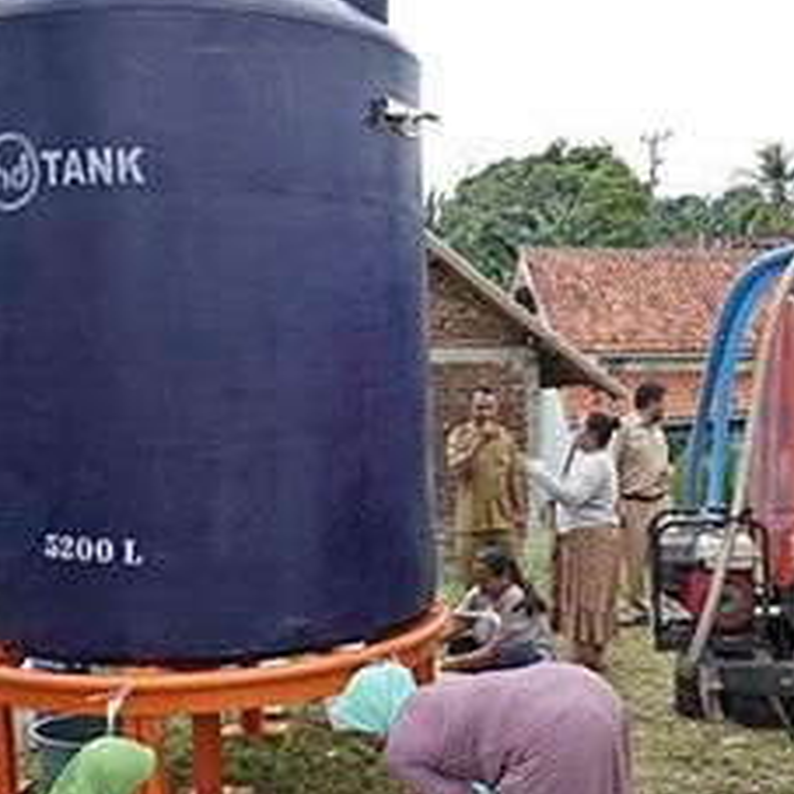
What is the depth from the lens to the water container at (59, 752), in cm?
511.5
